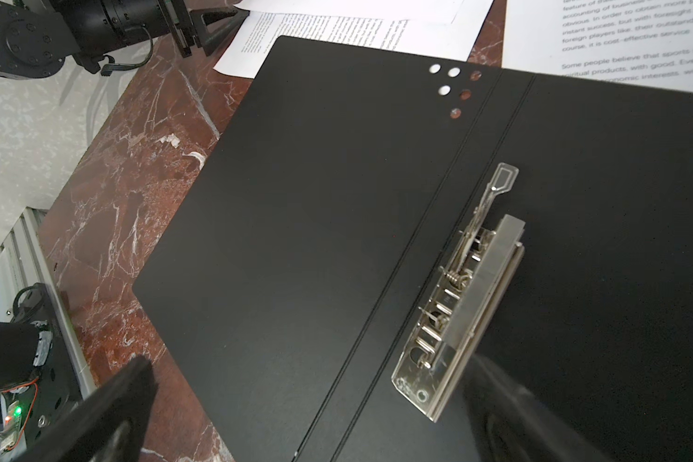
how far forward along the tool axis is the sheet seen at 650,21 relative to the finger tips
14.0 cm
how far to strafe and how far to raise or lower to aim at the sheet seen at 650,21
Right by 20.2 cm, up by 8.8 cm
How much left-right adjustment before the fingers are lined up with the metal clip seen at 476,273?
Right by 8.7 cm
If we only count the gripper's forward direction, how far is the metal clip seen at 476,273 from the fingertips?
6.1 cm
